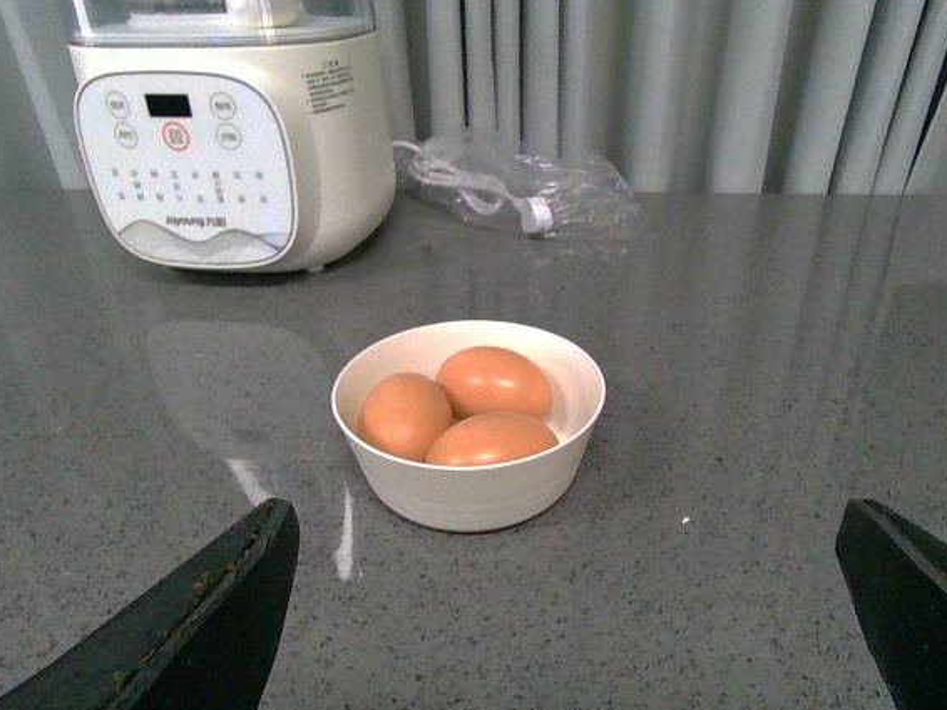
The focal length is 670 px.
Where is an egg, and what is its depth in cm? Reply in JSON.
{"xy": [497, 436], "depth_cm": 26.6}
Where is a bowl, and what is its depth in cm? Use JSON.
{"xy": [445, 498], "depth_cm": 25.9}
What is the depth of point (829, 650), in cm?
23.0
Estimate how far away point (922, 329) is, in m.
0.44
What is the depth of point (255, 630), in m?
0.09
